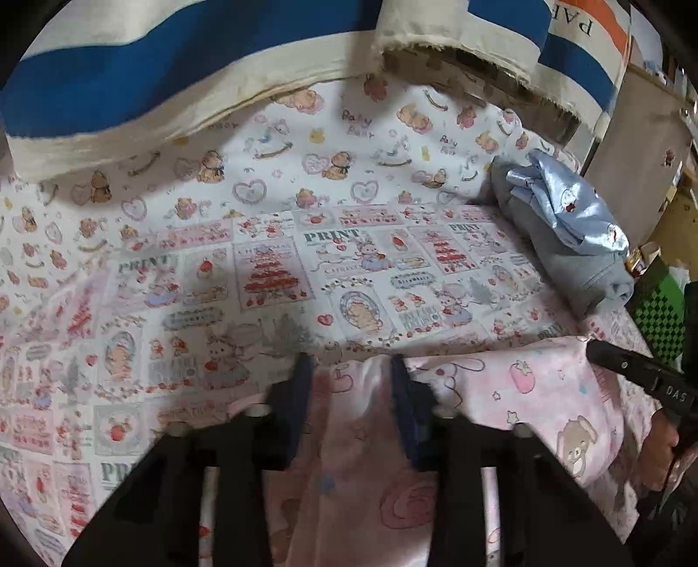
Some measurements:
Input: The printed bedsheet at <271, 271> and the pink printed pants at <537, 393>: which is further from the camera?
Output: The printed bedsheet is the more distant one.
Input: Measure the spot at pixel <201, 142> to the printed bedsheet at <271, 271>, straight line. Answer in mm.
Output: It comes to 140 millimeters.
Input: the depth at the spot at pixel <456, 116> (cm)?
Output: 24.9 centimeters or so.
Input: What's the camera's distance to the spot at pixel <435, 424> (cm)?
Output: Looks like 7.1 centimeters.
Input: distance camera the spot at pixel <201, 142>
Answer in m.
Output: Looks like 0.189 meters.
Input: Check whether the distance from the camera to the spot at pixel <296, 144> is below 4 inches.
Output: No.
